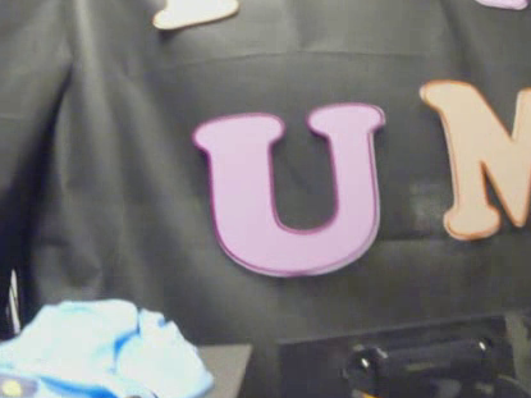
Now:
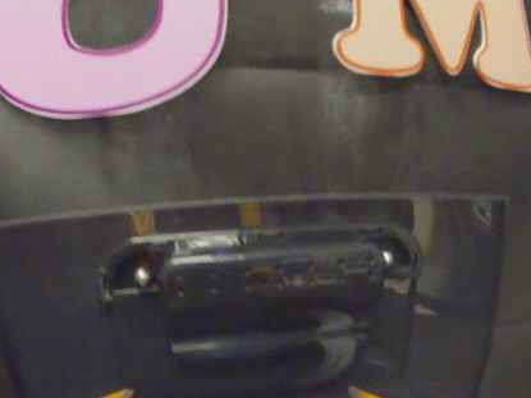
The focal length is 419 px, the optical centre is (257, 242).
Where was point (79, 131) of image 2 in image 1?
[287, 282]
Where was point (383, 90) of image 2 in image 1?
[475, 246]
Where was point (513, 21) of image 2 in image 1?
out of view
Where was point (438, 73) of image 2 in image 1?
[510, 227]
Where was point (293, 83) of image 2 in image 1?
[419, 248]
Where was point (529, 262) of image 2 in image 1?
out of view
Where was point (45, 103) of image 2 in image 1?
[264, 265]
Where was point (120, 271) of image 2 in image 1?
[355, 362]
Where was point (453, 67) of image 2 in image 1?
[519, 220]
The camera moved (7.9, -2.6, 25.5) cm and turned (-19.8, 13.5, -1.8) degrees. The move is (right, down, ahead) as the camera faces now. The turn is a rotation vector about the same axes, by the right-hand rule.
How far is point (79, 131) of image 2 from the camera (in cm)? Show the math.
In image 1: (287, 282)
Lens distortion: too large to triangulate
Estimated depth ~ 39.6 cm
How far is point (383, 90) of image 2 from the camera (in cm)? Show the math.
In image 1: (475, 246)
Lens distortion: too large to triangulate
Estimated depth ~ 41.9 cm
